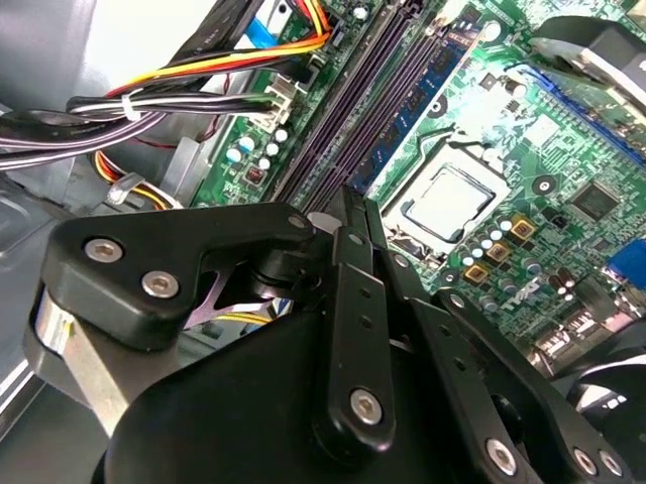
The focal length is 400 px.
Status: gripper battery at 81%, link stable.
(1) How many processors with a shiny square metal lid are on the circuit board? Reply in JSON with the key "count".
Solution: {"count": 1}
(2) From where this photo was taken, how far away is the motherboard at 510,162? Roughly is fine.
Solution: Relative to the camera, the motherboard at 510,162 sits at a depth of 208 millimetres.
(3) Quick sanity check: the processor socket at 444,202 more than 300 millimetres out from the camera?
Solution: no
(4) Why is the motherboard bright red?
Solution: It isn't red; it's green.
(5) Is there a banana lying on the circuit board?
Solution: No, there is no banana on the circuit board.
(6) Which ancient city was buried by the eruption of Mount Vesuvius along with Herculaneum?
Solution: Pompeii was buried along with Herculaneum when Mount Vesuvius erupted in AD 79.
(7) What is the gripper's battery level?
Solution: The gripper's battery level is 81%.
